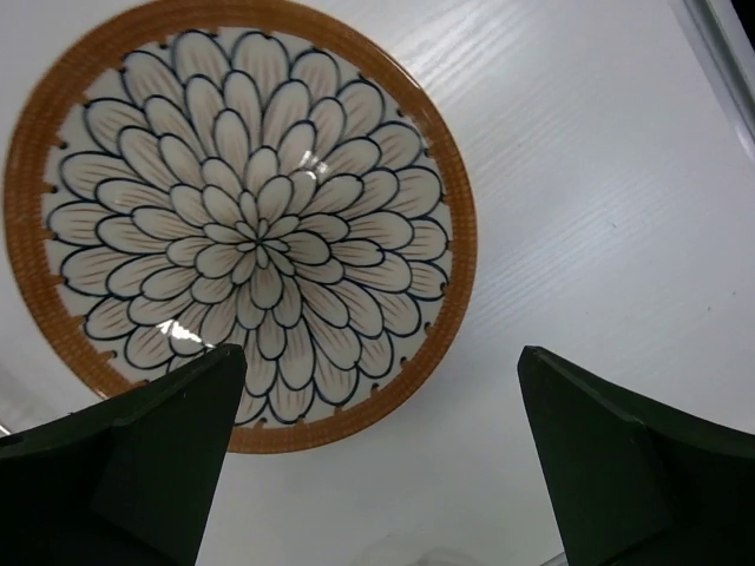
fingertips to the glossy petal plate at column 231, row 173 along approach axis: 10.9 centimetres.
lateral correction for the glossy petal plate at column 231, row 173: Left.
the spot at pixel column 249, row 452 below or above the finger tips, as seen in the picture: Below.
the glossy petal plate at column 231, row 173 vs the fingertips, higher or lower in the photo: Higher.
